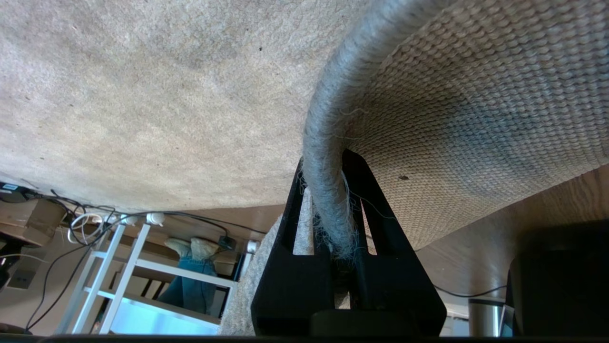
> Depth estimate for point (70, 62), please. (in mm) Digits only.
298
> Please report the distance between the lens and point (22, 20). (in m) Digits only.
0.255
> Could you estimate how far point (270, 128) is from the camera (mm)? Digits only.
340
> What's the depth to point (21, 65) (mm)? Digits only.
323
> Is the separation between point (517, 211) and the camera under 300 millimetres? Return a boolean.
False
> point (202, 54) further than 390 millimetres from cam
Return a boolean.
False
